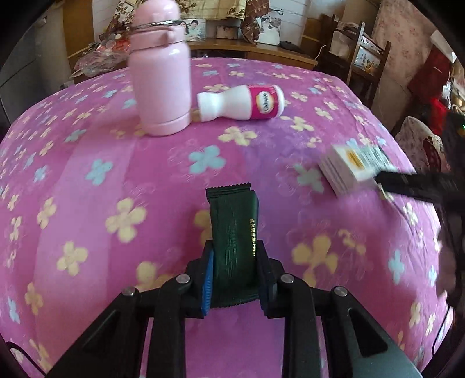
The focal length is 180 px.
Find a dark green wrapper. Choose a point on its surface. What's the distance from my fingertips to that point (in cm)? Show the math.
Where the fingertips would meet: at (231, 246), depth ≈ 13.1 cm
Dark green wrapper: at (234, 244), depth ≈ 10.6 cm
Forward = object depth - fingertip depth = 10.6 - 13.1 = -2.5 cm
Right of the fingertips ≈ 0.2 cm
Down from the fingertips ≈ -0.8 cm
Total distance = sqrt(forward^2 + right^2 + down^2) = sqrt((-2.5)^2 + 0.2^2 + (-0.8)^2) = 2.6 cm
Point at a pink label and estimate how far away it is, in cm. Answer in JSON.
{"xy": [265, 102], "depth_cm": 19.4}
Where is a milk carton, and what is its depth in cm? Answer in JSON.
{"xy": [353, 167], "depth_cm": 14.4}
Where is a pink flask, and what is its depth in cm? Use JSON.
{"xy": [161, 78], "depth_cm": 13.5}
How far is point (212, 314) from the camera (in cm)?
10.6
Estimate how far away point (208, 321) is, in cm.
10.3
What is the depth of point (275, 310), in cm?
6.4
